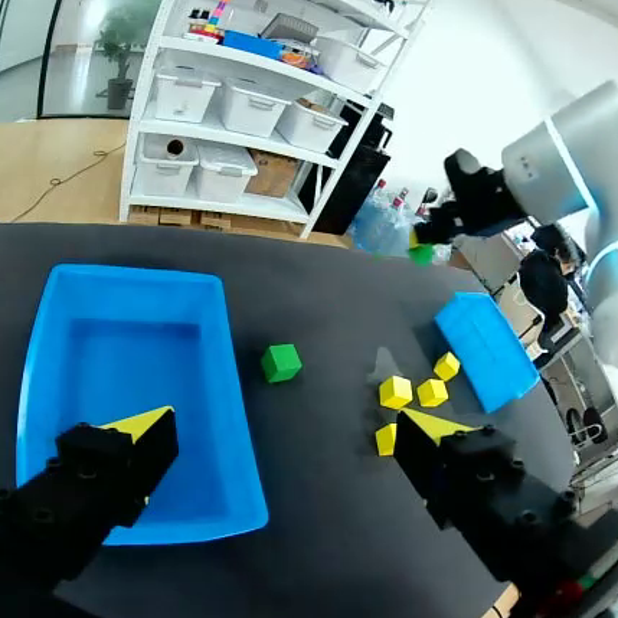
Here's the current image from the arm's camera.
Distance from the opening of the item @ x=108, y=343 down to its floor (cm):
7.0
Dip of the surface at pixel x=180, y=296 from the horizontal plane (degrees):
86
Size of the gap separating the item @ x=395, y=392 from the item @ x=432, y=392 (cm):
4.3
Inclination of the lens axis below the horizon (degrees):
41
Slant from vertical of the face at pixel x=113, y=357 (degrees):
89
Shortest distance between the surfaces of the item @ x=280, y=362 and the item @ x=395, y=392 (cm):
11.6
